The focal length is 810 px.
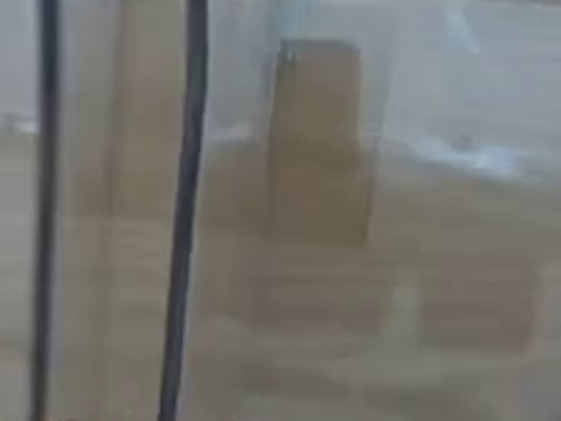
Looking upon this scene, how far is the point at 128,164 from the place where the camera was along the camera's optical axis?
0.590 feet

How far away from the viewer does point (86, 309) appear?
7.23 inches

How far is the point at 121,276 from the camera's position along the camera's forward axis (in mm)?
183

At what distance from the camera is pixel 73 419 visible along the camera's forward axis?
18.7 cm

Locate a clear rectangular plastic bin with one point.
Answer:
(106, 229)

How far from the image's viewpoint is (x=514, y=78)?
0.588 feet

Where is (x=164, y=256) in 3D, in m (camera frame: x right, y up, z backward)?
(-0.026, -0.010, -0.182)

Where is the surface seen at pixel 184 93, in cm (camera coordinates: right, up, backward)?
(-2.1, 2.5, -17.8)

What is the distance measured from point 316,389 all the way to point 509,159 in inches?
2.45

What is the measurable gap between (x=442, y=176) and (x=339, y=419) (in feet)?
0.188

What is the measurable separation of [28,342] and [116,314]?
0.023m

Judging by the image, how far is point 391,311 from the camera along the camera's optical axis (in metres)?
0.185

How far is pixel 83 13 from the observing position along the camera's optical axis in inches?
6.91

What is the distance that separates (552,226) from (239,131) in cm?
6.6

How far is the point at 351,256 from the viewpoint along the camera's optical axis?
0.601 ft
